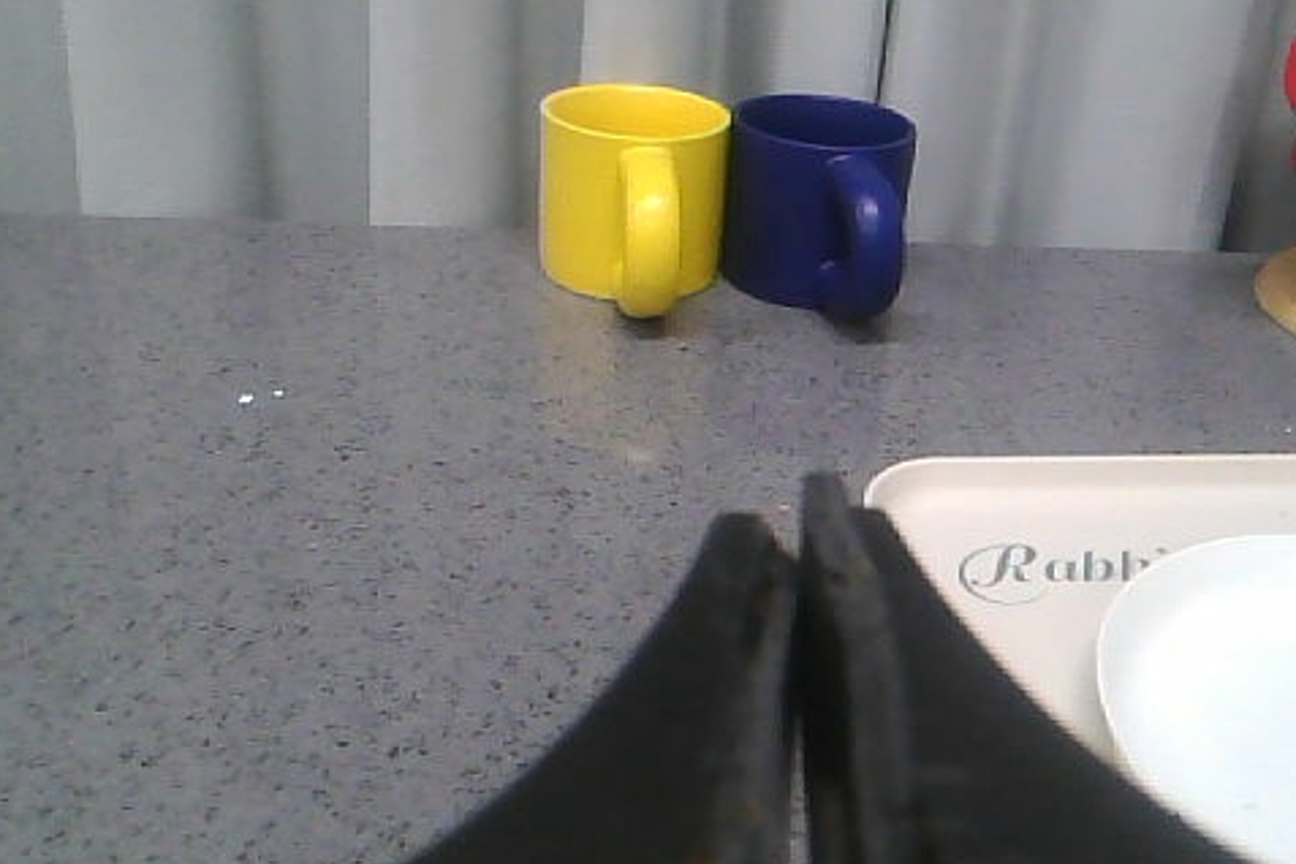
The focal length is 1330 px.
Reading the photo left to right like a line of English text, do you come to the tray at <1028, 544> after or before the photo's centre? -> After
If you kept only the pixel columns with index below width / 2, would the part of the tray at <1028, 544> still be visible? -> No
